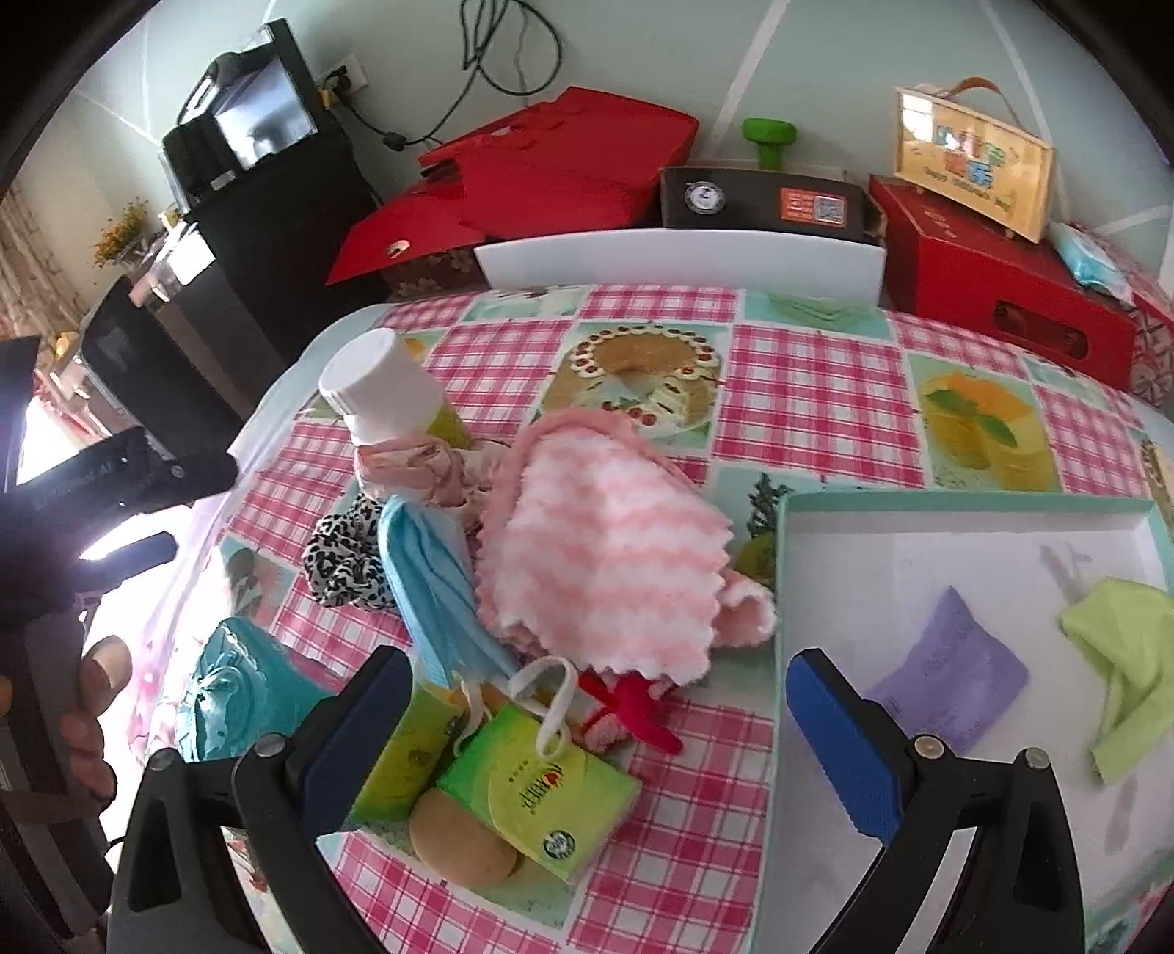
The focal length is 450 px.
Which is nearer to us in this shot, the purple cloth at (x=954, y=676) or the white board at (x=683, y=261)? purple cloth
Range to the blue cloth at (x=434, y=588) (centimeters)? 16.1
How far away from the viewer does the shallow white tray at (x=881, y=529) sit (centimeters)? 18.7
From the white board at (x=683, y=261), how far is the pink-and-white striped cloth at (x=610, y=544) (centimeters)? 30.2
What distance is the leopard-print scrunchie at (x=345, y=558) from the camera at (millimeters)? 196
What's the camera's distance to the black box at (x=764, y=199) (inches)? 11.5
